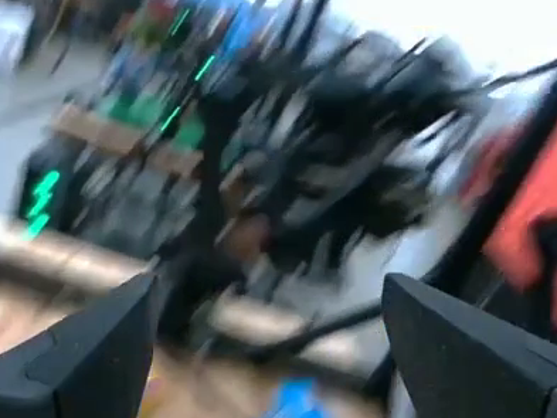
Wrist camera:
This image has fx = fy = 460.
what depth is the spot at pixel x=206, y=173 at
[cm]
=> It's about 67.7 cm away.
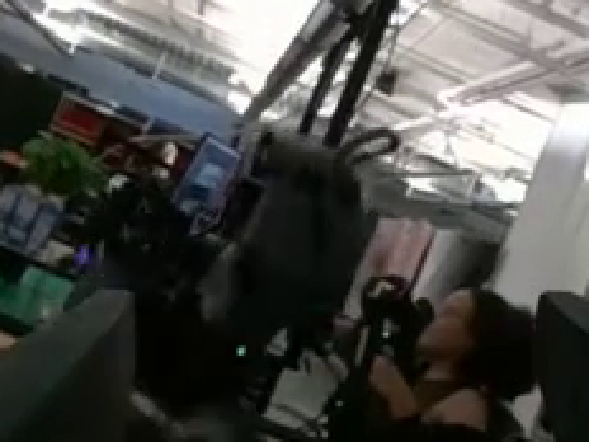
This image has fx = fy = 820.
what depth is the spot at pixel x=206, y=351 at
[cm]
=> It's about 45.6 cm away.
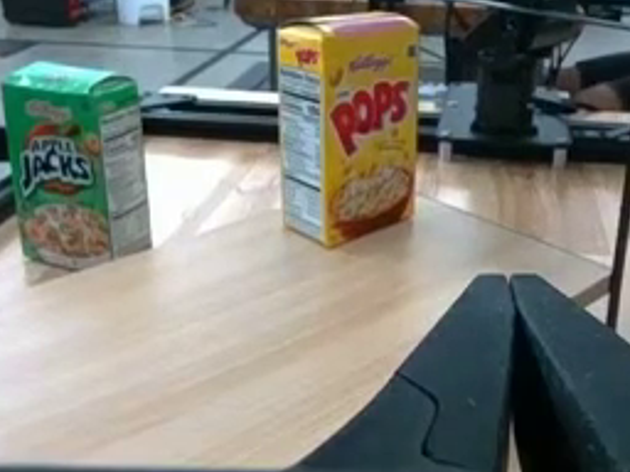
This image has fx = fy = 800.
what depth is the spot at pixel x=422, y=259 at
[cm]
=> It's about 45.3 cm away.
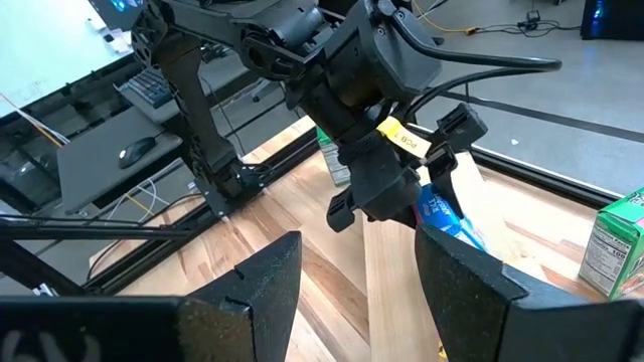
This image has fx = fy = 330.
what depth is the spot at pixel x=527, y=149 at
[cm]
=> It's about 184.7 cm away.
